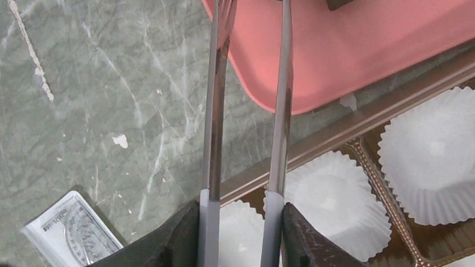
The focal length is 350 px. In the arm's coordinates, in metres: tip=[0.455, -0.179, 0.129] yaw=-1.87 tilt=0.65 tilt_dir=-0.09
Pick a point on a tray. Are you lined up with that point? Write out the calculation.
Tray: at (416, 28)
Where the gripper would land if it went straight down: (263, 169)
Offset right in the picture: about 0.088 m
Offset up in the picture: about 0.085 m
Picture right, in the arm's axes = (cos(yaw), sin(yaw)) = (cos(-1.87), sin(-1.87)) = (-0.295, -0.956)
Picture up, in the arm's axes = (-sin(yaw), cos(yaw)) = (0.956, -0.295)
Move = offset right * picture right + offset up * picture up = 0.088 * (-0.295, -0.956) + 0.085 * (0.956, -0.295) = (0.055, -0.109) m
Target = tip + move = (0.455, -0.179) + (0.055, -0.109) = (0.510, -0.288) m
Distance to move = sqrt(0.055^2 + (-0.109)^2) = 0.122 m
Lined up (within 0.02 m)? 0.122 >= 0.02, so no
